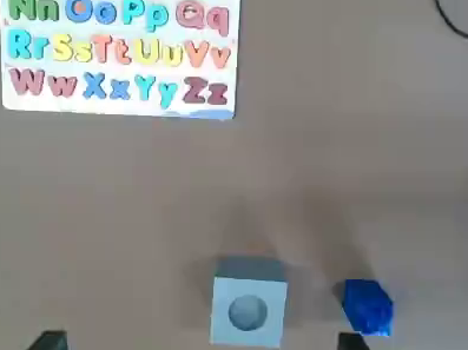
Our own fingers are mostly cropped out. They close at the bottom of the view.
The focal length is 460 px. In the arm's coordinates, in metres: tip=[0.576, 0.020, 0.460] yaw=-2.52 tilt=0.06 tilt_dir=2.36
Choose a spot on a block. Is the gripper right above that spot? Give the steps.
Block: pixel (249, 311)
Going straight down, the gripper lands at: (225, 166)
Gap right in the image ≈ 0.030 m
Gap up in the image ≈ -0.178 m
Image right, in the arm's axes = (cos(yaw), sin(yaw)) = (cos(-2.52), sin(-2.52)) = (-0.813, -0.582)
Image up, in the arm's axes = (-sin(yaw), cos(yaw)) = (0.582, -0.813)
Move = gap right * image right + gap up * image up = 0.030 * (-0.813, -0.582) + (-0.178) * (0.582, -0.813) = (-0.128, 0.127) m
Target = tip + move = (0.576, 0.020) + (-0.128, 0.127) = (0.448, 0.147) m
Distance to move = sqrt((-0.128)^2 + 0.127^2) = 0.180 m
Lined up (within 0.02 m)? 0.180 >= 0.02, so no
